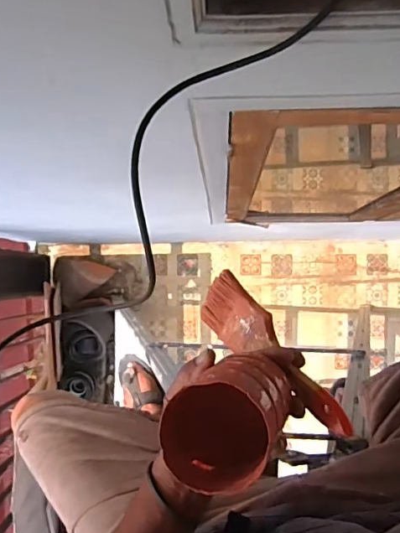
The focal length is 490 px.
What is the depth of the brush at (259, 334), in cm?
49.1
